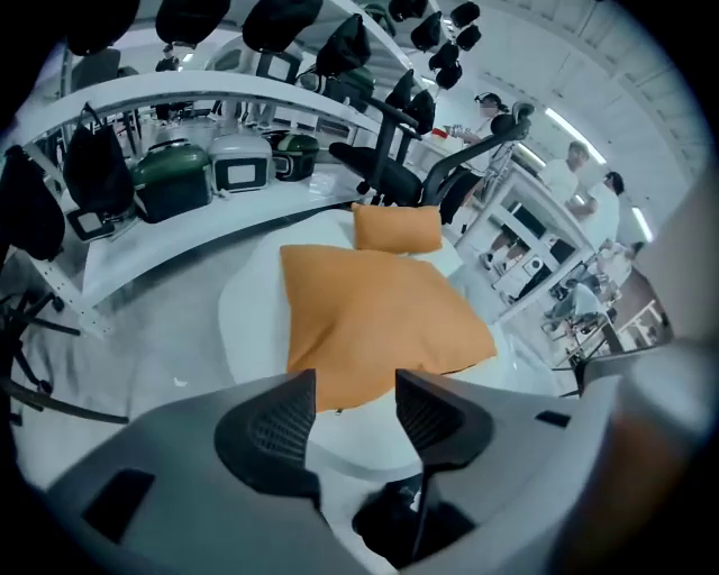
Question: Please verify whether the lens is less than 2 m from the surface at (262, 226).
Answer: Yes.

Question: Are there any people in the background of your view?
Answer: Yes, over on the right.

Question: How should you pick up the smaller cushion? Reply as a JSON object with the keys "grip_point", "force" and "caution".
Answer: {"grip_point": "a free edge or corner", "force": "gentle but firm enough to pinch the fabric", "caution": "avoid dragging the larger cushion along with it"}

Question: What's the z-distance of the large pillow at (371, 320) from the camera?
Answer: 0.258 m.

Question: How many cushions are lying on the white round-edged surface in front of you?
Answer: There are two cushions on it.

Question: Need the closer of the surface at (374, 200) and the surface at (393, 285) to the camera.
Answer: The surface at (393, 285).

